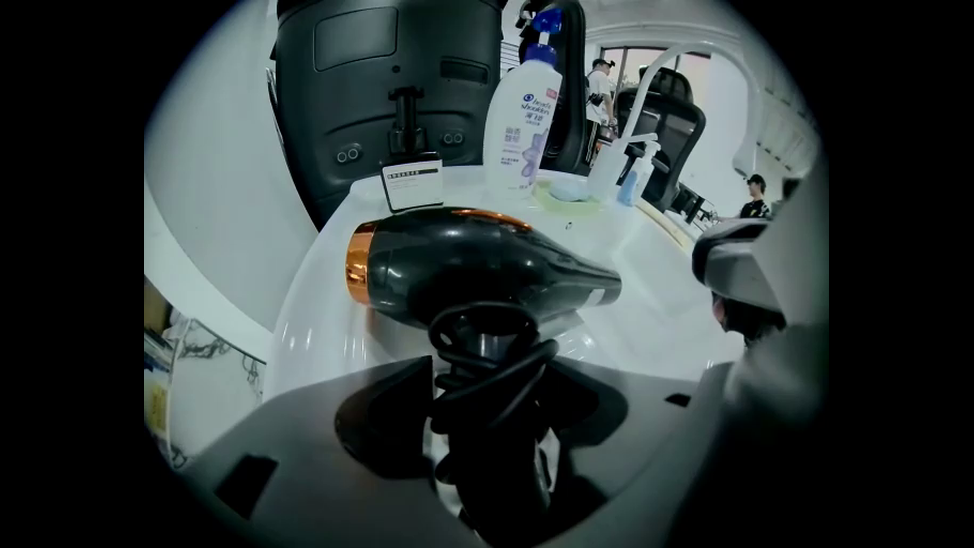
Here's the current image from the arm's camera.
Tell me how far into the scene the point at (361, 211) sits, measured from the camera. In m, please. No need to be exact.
0.17 metres.
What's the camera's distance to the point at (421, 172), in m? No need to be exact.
0.15 metres.
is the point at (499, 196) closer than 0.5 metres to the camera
Yep.
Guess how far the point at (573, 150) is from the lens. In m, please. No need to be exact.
0.40 metres.
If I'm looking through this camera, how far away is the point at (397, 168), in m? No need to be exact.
0.14 metres.
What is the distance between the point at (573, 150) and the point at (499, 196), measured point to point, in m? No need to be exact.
0.43 metres.
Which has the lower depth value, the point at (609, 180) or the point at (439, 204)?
The point at (439, 204).
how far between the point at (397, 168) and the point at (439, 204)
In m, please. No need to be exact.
0.07 metres.
